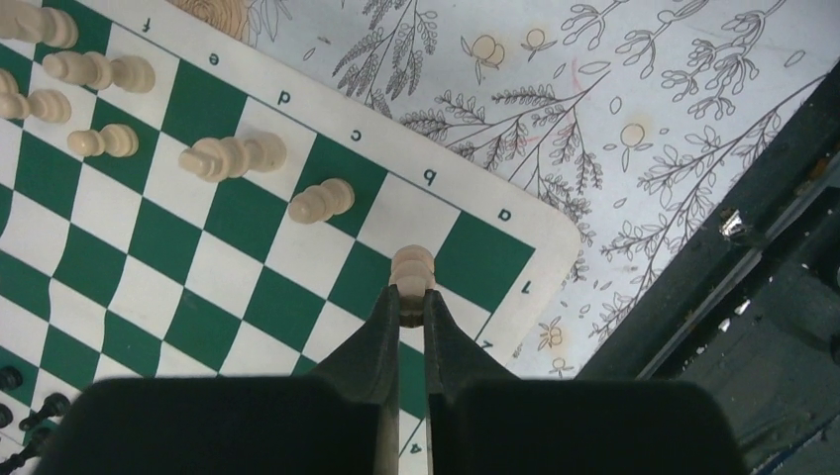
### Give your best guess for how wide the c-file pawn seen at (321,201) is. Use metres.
0.015 metres

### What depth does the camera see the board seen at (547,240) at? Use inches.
7.4 inches

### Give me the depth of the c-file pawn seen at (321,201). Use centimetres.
16.8 centimetres

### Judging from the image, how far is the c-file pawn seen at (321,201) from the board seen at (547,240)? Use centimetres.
9.8 centimetres

